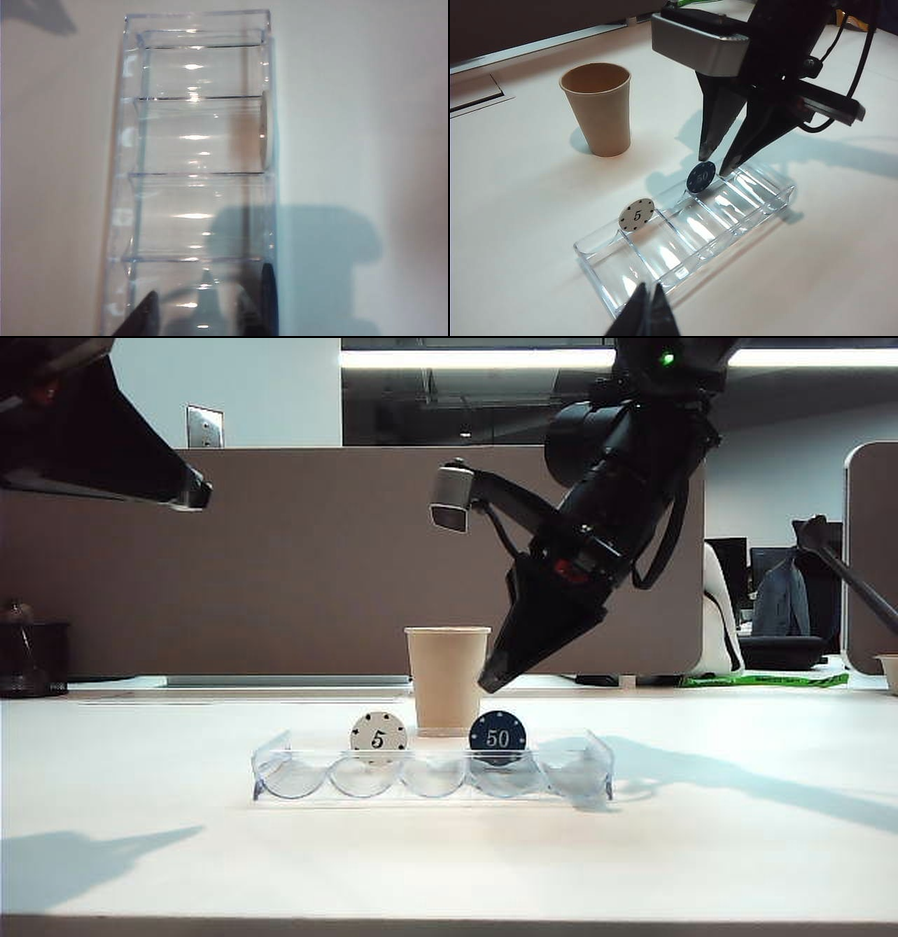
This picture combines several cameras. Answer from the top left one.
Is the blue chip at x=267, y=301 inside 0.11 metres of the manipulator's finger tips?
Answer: Yes.
